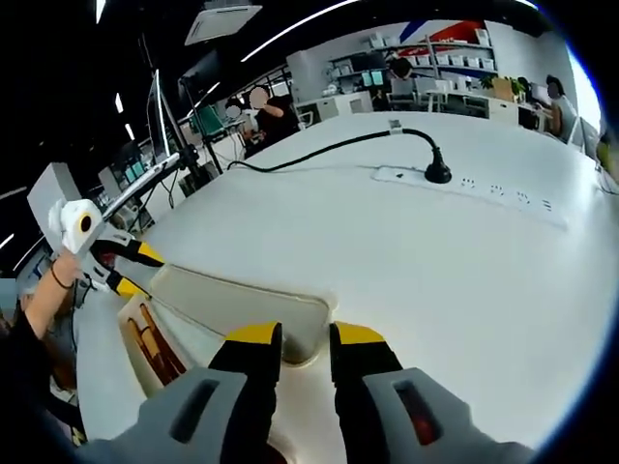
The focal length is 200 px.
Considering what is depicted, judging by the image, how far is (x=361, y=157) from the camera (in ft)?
1.099

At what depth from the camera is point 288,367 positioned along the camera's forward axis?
0.349 feet

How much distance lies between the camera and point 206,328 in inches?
5.72

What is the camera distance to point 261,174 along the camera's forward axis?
1.349ft

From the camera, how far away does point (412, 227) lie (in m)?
0.170

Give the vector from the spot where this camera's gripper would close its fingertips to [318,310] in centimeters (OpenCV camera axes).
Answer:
(-0.3, 0.0, 0.7)

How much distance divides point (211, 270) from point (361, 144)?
1.213 feet

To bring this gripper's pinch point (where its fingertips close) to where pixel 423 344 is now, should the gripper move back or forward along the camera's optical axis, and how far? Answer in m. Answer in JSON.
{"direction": "back", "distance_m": 0.035}

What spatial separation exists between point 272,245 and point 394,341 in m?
0.149

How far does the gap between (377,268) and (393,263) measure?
1.3 cm

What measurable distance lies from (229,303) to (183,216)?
0.309 metres

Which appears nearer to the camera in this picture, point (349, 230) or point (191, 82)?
point (349, 230)

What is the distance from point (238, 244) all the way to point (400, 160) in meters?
0.266

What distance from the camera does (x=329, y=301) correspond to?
13.9cm

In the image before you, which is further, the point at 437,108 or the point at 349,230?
the point at 437,108

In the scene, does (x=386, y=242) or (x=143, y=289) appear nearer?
(x=386, y=242)

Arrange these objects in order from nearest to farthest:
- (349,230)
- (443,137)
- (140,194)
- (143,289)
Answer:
(349,230)
(143,289)
(443,137)
(140,194)

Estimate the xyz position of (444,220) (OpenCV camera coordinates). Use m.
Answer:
(0.130, -0.010, 0.162)

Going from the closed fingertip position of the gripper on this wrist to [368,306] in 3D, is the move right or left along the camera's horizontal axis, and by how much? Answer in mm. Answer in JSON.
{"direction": "right", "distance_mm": 30}

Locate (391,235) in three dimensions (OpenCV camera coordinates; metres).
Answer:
(0.075, 0.004, 0.171)

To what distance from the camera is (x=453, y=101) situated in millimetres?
2212

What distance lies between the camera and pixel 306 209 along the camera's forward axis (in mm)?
247

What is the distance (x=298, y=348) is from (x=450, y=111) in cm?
389.4

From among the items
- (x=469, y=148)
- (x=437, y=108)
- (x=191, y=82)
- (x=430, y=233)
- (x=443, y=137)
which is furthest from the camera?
(x=437, y=108)

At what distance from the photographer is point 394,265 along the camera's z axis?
14.5 centimetres

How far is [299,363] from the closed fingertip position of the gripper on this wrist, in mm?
37

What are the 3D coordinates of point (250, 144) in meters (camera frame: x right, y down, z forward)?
(-0.574, -0.879, 1.891)
